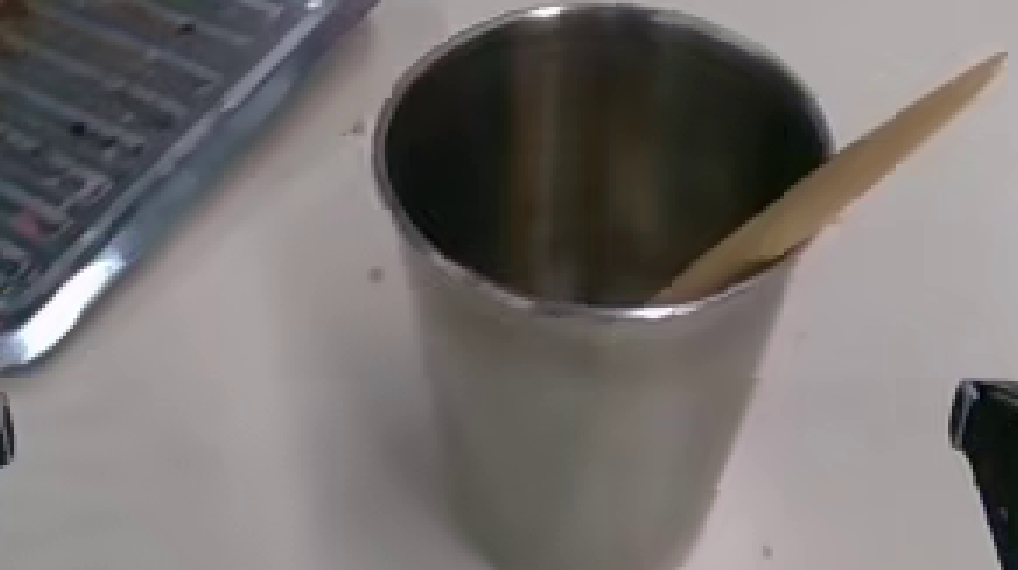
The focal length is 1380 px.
[request] Which of the tray and the cup is at the greater distance from the camera?
[reply] the tray
[request] Does a 2 centimetres opening suffice to grasp the cup across its width? Reply YES or NO.
[reply] NO
[request] What's the overall length of the cup?
[reply] about 9.1 centimetres
